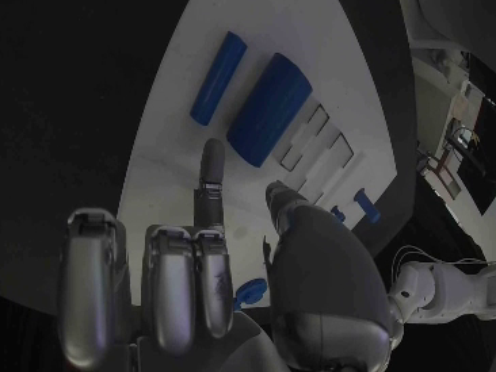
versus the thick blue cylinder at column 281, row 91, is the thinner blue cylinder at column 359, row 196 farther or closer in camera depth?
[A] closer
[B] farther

[B]

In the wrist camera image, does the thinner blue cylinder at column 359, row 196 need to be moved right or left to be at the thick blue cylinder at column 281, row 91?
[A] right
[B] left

[B]

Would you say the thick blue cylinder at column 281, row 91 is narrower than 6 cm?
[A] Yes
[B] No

[A]

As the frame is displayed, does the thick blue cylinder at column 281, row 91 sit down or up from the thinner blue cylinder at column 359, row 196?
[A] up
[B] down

[A]

